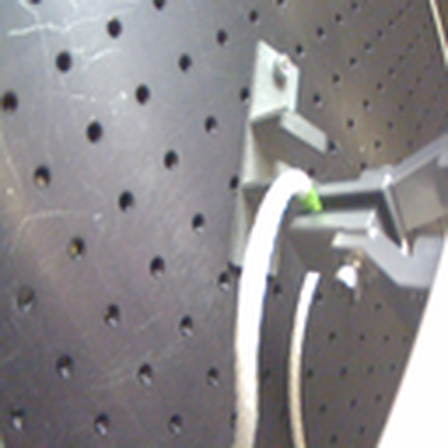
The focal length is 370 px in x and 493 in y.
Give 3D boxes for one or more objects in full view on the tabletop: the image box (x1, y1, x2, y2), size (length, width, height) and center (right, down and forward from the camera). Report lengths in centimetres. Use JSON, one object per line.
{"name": "gray metal bracket", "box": [231, 42, 326, 266], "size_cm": [8.5, 3.0, 2.8], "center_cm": [2.7, -2.5, 17.0]}

